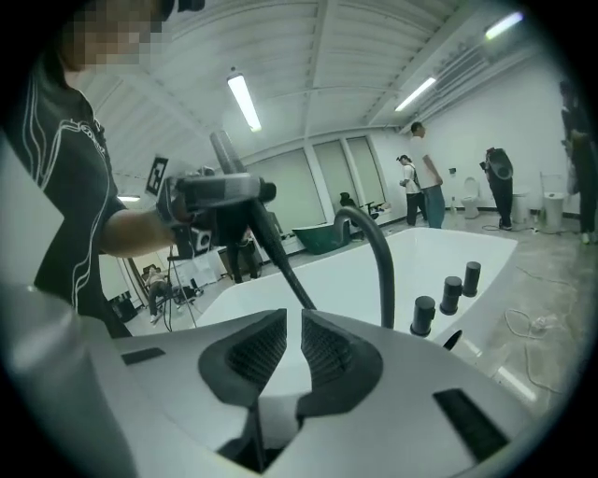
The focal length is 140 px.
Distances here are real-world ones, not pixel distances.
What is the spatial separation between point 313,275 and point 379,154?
13.660 ft

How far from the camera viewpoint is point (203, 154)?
247.9 centimetres

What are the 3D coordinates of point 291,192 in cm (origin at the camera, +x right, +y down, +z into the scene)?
(-9.7, -124.1, 346.3)

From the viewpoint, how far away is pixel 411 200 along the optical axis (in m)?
2.624

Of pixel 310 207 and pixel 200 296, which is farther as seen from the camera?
pixel 310 207

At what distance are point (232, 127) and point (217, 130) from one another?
0.281 meters

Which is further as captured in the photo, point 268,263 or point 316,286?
point 268,263

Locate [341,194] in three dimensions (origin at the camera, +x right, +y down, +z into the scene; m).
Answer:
(1.152, -1.186, 3.361)

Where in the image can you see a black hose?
[279, 265]

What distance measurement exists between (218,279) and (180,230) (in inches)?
156.16

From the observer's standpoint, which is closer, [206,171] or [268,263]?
[206,171]

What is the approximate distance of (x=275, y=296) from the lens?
2.806 feet

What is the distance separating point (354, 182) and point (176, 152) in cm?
416.7

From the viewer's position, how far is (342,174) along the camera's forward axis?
344.0 centimetres

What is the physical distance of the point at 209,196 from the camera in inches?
5.54

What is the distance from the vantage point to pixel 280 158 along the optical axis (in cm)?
328.5

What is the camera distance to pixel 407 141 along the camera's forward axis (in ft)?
10.201

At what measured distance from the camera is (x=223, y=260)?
3.036 meters
